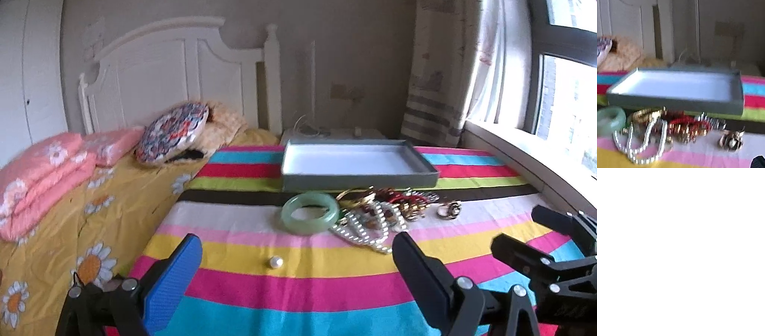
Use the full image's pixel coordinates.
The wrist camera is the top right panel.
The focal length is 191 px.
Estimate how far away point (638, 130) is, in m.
0.318
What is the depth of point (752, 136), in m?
0.292
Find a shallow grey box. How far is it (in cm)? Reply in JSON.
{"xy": [731, 106], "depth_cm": 33.6}
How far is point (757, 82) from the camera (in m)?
0.473
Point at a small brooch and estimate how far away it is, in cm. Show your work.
Location: (731, 140)
Opposite edges: (729, 151), (730, 131)
Apparent size = √((730 − 729)² + (151 − 131)²) = 20 px
True size ≈ 2.8 cm
Depth = focal length × true size / apparent size = 191 × 2.8 / 20 = 26.7 cm
